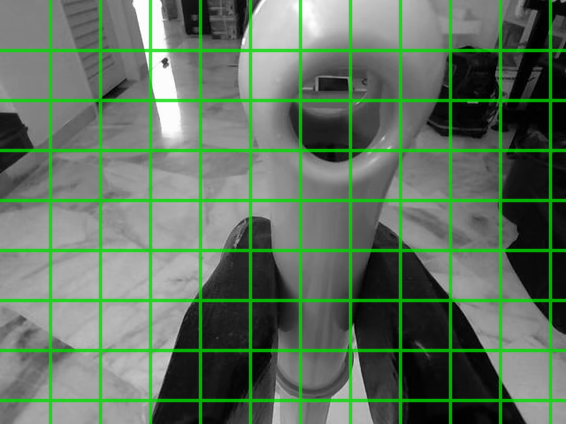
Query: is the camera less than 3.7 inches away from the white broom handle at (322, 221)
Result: Yes.
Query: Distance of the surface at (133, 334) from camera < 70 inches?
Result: Yes.
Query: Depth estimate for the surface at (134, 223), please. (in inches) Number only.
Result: 52.5
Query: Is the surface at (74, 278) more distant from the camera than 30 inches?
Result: Yes.
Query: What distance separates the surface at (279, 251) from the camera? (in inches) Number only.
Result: 2.8
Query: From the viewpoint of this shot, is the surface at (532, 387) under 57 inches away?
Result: Yes.
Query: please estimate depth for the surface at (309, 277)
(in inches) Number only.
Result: 2.8
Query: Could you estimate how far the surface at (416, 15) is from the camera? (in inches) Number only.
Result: 2.8
